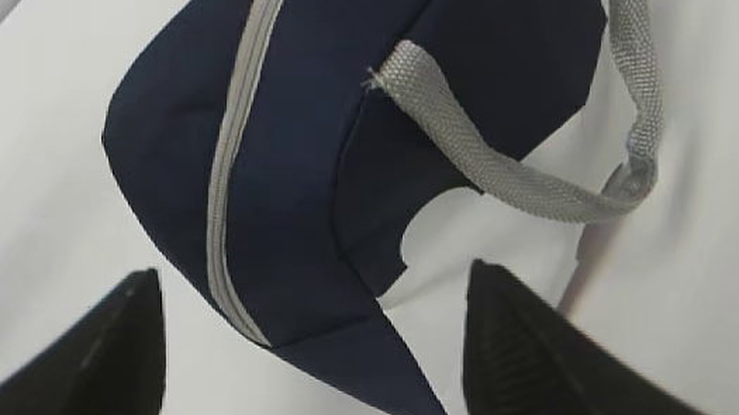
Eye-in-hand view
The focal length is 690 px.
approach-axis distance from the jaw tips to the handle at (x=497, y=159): 11.6 centimeters
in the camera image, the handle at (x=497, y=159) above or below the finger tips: Above
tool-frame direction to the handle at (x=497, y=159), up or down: Down
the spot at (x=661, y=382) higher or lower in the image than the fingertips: Lower
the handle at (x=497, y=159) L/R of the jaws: Right
